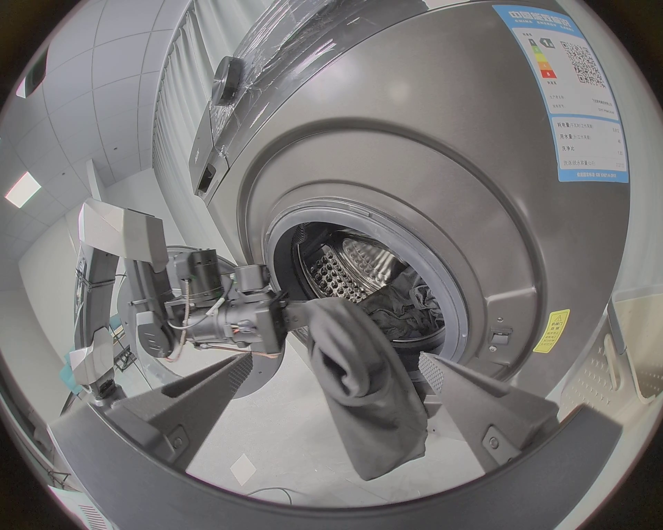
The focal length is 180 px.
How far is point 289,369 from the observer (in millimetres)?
763

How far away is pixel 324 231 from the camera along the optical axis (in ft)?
1.811

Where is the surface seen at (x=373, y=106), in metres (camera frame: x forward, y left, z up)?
(0.092, -0.027, 0.104)

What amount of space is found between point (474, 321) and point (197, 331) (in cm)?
29.9

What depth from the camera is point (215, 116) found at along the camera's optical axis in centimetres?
17.2

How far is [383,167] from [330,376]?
19.7cm

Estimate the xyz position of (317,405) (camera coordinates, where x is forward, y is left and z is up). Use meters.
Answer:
(0.562, 0.055, -0.524)

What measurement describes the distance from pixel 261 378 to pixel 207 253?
382 mm

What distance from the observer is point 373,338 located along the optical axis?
19.9 centimetres

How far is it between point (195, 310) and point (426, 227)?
0.262 m

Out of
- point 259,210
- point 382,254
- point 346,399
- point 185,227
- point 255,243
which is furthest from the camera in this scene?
point 185,227

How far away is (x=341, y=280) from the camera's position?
0.613m

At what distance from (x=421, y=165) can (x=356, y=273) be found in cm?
54.2

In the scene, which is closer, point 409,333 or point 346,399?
point 346,399

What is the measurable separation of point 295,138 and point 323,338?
7.69 inches

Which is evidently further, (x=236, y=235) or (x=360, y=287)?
(x=360, y=287)

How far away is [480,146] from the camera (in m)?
0.072

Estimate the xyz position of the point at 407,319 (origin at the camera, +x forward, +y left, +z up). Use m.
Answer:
(0.383, -0.173, -0.126)

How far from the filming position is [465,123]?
0.228 feet

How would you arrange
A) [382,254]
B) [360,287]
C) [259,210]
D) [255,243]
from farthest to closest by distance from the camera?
1. [360,287]
2. [382,254]
3. [255,243]
4. [259,210]

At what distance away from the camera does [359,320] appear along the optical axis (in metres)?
0.201

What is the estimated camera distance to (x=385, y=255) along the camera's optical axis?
1.732ft

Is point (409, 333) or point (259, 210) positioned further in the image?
point (409, 333)
